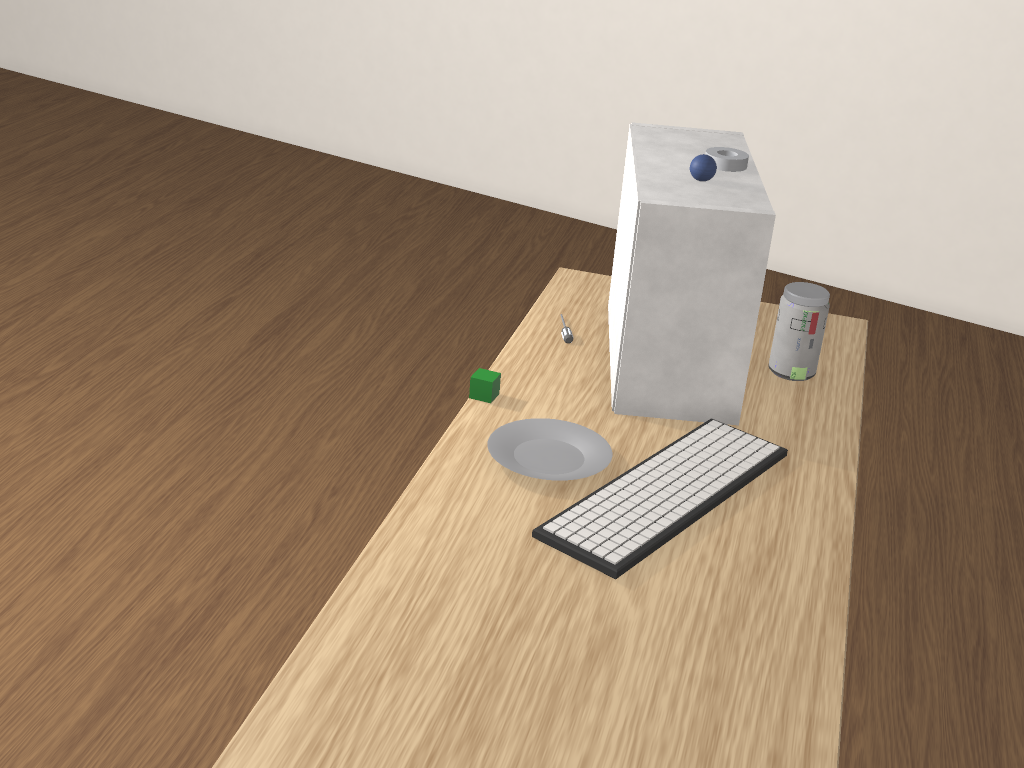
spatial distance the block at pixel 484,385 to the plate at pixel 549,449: 17 cm
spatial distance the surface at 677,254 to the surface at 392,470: 139 cm
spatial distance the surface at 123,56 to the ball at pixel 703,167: 441 cm
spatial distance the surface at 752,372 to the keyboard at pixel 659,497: 48 cm
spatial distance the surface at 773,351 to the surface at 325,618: 97 cm
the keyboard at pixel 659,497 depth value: 172 cm
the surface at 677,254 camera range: 184 cm
